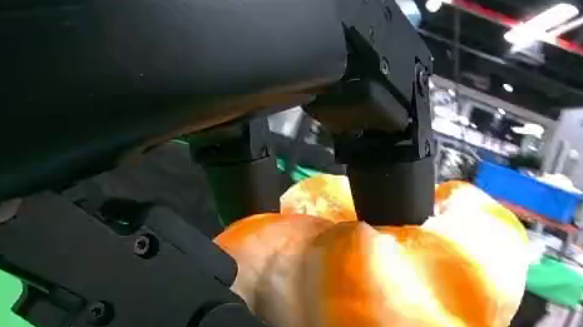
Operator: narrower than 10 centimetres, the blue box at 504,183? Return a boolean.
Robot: True
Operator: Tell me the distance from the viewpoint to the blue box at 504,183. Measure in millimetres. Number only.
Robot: 1144
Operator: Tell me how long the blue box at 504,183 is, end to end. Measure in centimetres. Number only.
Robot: 23.5
